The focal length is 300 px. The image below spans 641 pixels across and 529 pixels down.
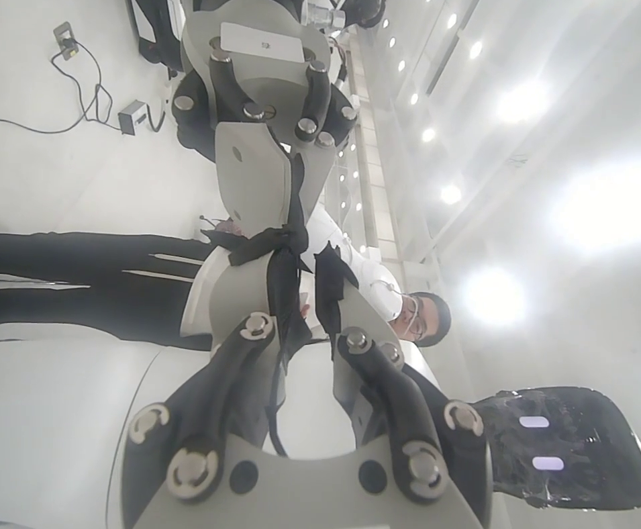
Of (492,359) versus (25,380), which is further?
(492,359)

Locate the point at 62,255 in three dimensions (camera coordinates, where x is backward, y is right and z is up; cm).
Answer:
(-86.2, -75.4, 2.7)

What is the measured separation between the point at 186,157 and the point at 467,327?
175.54 inches

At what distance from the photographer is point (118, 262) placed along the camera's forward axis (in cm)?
82.5

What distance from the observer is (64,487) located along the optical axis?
28.2 centimetres

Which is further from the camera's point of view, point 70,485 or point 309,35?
point 70,485

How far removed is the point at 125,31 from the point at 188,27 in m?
2.329

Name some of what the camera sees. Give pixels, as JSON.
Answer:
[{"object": "black zip tie", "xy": [276, 421]}]

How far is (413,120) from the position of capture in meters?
5.878

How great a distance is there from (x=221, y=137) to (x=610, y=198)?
15.011ft

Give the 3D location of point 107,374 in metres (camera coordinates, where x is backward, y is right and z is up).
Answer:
(-0.336, -0.242, -0.124)

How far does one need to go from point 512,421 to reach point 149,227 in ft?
8.843

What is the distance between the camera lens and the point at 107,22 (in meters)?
1.587

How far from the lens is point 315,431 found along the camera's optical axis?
0.345 metres

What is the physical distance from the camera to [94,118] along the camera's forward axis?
5.272 ft

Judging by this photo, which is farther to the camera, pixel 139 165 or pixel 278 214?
pixel 139 165

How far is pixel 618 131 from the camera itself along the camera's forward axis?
3301 mm

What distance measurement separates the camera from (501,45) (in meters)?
4.501
